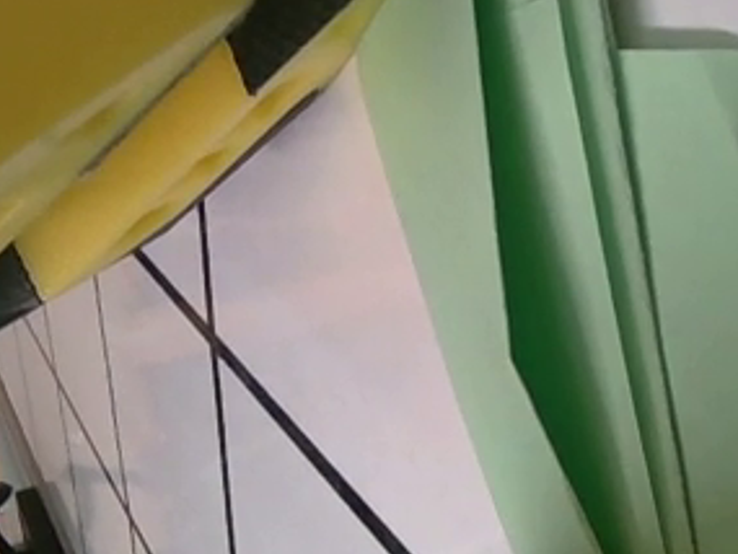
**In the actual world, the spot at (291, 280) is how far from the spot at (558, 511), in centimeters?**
6.6

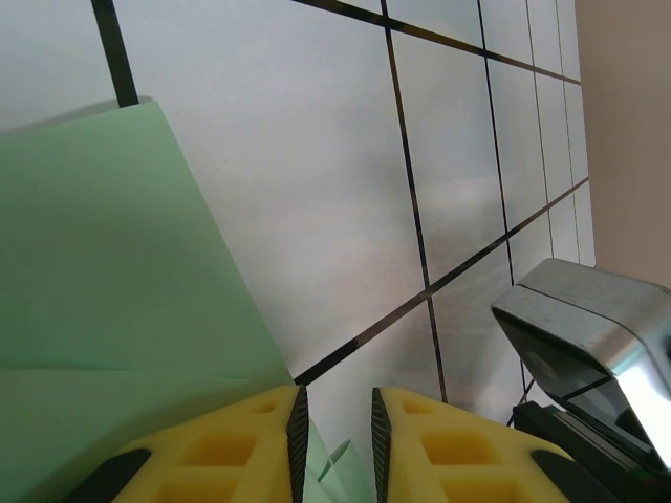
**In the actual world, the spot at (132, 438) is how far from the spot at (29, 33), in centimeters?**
7.1

